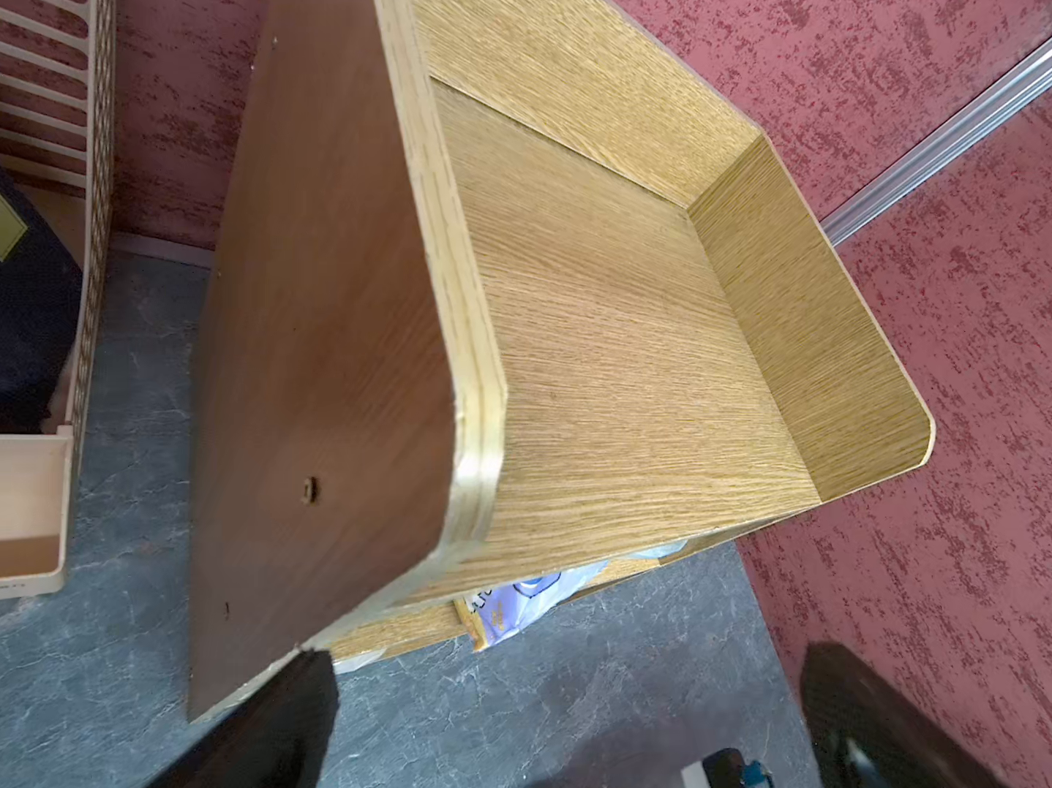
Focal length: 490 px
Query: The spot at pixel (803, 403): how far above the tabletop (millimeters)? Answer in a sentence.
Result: Relative to the tabletop, the height of the spot at pixel (803, 403) is 339 mm.
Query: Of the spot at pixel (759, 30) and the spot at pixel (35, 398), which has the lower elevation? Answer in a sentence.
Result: The one that's lower is the spot at pixel (35, 398).
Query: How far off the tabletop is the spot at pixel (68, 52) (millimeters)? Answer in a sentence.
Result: The spot at pixel (68, 52) is 140 mm above the tabletop.
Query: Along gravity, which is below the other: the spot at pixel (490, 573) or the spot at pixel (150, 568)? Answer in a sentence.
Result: Of the spot at pixel (490, 573) and the spot at pixel (150, 568), the spot at pixel (150, 568) is lower.
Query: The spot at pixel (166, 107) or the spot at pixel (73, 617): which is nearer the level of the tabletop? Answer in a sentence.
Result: The one that's lower is the spot at pixel (73, 617).
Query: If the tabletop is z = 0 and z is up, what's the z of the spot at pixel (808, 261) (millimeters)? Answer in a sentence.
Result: Measured up from the tabletop, the spot at pixel (808, 261) is at 384 mm.
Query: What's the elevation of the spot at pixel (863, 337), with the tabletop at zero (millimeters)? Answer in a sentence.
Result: The spot at pixel (863, 337) is 390 mm above the tabletop.
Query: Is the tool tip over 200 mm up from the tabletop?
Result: Yes
